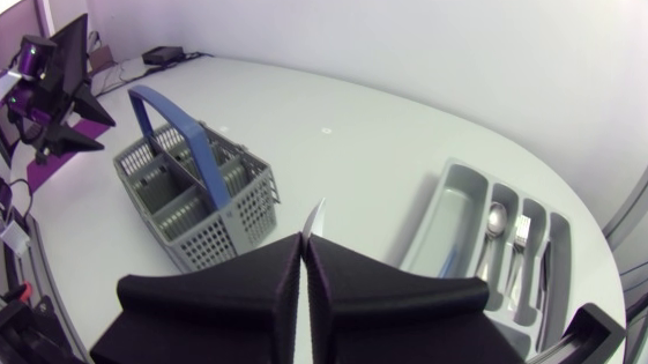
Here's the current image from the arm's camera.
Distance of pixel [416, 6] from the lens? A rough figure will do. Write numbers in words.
five hundred nineteen millimetres

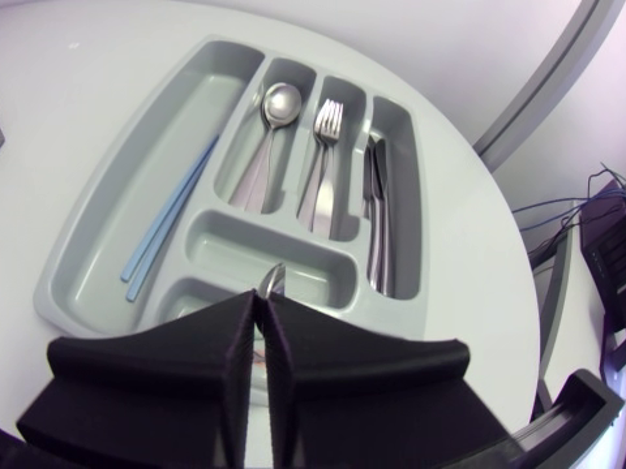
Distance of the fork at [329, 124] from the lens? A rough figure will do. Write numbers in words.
three hundred forty-two millimetres

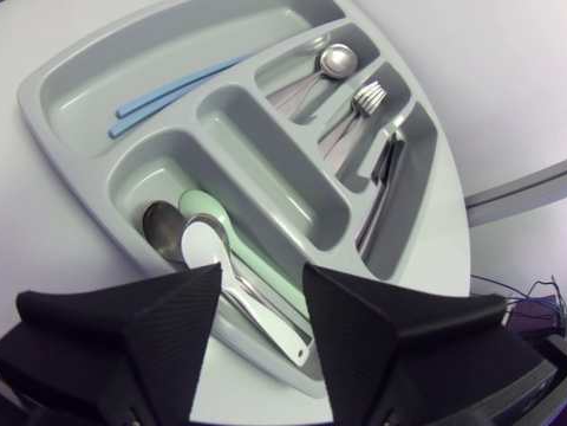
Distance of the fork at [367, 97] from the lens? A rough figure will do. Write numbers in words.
three hundred one millimetres

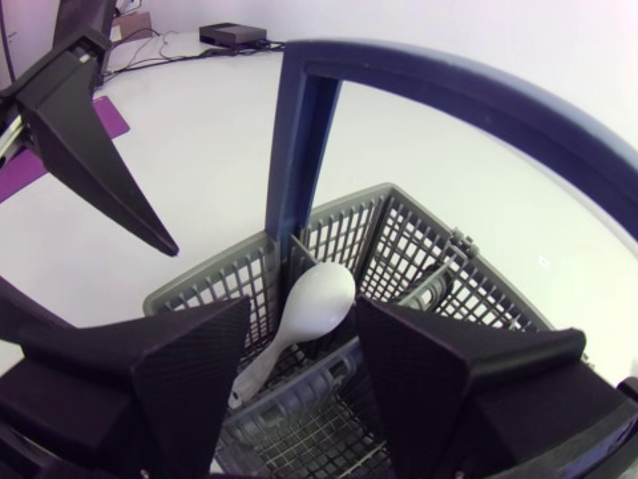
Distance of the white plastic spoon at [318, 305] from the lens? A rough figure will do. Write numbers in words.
one hundred twenty-one millimetres

